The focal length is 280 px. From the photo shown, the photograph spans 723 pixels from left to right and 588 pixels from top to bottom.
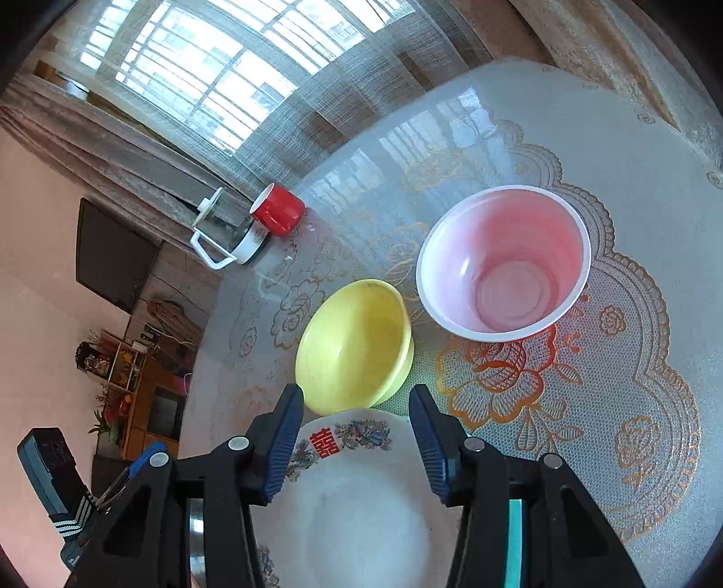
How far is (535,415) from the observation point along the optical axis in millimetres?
137

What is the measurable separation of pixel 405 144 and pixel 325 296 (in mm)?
295

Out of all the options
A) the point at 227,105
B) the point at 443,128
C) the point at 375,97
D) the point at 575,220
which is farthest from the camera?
the point at 227,105

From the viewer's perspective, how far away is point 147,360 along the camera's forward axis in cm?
218.1

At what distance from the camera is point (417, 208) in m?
0.300

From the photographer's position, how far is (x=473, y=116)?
1.022 feet

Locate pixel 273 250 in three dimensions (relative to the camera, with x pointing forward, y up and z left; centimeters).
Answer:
(54.5, 13.4, 17.0)

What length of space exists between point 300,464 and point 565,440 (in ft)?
0.605

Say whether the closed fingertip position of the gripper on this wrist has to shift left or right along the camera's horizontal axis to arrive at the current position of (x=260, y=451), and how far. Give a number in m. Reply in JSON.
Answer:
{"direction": "left", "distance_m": 0.031}

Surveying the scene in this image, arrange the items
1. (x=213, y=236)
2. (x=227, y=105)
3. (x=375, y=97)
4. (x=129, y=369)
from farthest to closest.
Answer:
(x=129, y=369) > (x=227, y=105) > (x=375, y=97) > (x=213, y=236)

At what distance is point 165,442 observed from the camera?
2062 millimetres

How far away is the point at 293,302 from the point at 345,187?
23.0cm

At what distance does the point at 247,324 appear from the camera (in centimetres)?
46.8

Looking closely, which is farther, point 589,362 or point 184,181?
point 184,181

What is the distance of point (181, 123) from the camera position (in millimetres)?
806

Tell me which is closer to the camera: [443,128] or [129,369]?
[443,128]

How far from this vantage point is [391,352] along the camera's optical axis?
0.761ft

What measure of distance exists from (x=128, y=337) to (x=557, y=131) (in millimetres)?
3211

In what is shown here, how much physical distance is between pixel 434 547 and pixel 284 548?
12.3 centimetres

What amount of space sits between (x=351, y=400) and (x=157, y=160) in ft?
3.618

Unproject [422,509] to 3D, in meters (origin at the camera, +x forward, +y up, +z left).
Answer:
(0.136, -0.117, -0.040)

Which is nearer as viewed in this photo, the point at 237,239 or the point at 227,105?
the point at 237,239

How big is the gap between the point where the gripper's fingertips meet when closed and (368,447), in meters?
0.058

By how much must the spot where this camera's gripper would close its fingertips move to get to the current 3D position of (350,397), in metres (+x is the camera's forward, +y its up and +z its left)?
(0.105, -0.034, 0.006)

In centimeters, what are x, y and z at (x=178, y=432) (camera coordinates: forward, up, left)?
(236.7, -125.9, 191.3)

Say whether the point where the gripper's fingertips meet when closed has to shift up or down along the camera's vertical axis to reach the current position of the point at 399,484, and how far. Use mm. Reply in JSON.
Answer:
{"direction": "down", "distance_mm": 69}

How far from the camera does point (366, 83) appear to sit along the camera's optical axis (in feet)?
2.003
